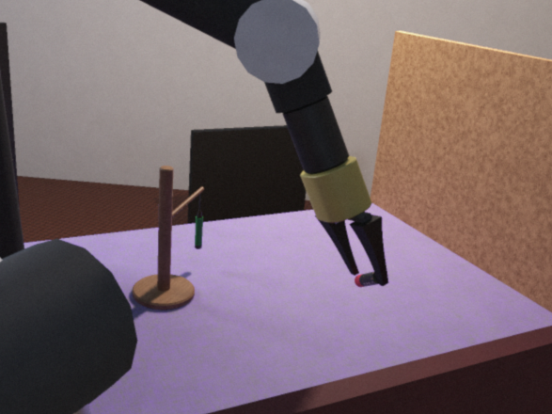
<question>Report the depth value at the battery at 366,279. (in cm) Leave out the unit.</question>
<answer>65.9</answer>
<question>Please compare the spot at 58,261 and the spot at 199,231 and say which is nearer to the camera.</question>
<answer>spot at 58,261</answer>
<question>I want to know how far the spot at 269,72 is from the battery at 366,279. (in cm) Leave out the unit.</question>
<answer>24.7</answer>
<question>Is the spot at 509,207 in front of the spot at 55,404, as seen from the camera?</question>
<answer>no</answer>
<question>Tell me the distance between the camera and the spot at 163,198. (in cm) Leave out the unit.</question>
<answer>109.2</answer>
